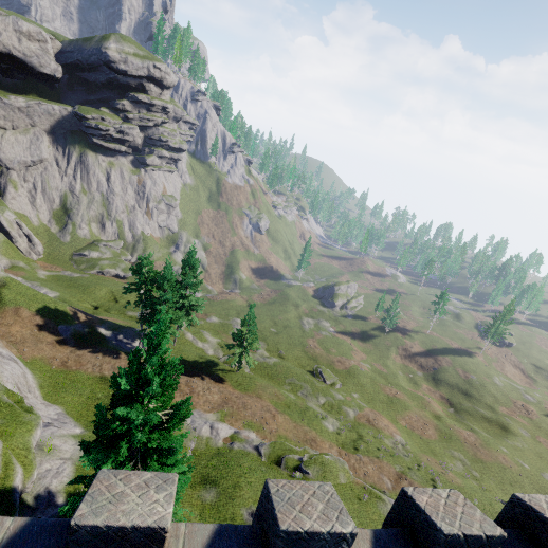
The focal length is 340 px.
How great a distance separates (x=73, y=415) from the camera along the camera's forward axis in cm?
2983

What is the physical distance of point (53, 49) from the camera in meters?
68.1

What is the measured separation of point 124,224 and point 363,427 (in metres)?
63.1

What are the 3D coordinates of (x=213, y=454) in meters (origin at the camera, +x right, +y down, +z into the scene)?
(-5.03, 15.02, 28.51)

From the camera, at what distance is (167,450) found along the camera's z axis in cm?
1413

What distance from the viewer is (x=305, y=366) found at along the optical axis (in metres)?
59.9

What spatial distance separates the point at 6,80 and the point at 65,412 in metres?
68.5

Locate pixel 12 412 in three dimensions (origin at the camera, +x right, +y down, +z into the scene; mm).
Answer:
(-15880, 8387, 20961)

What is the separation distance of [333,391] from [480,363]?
47067 mm

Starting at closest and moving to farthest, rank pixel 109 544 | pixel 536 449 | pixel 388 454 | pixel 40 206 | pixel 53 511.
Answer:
pixel 109 544 → pixel 53 511 → pixel 388 454 → pixel 536 449 → pixel 40 206

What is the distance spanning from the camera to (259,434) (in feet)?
119

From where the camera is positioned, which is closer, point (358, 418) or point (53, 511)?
point (53, 511)

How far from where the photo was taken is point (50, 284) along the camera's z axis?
54.8 m

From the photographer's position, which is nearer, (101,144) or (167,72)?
(101,144)

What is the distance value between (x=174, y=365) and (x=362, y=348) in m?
65.0

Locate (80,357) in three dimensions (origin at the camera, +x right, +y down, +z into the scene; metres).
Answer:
(-20.74, 8.94, 36.93)

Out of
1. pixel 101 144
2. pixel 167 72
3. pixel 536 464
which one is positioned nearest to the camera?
pixel 536 464

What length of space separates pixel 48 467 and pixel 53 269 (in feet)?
162

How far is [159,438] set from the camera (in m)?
14.9

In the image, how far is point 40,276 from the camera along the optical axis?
185 ft

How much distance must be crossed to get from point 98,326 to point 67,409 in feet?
45.3

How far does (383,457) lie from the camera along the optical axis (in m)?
39.1
